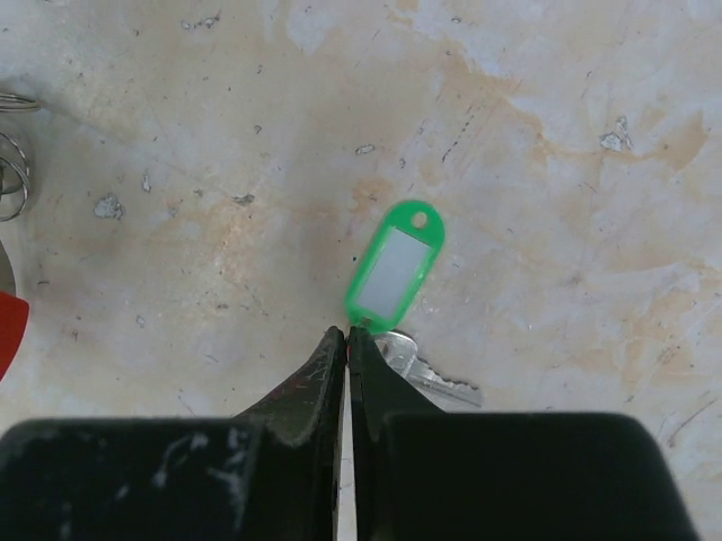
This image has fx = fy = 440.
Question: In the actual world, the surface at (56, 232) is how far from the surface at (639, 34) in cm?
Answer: 20.1 centimetres.

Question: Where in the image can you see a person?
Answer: I can't spot any person.

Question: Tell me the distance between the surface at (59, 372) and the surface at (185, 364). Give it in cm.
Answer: 4.3 centimetres.

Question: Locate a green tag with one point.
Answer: (393, 268)

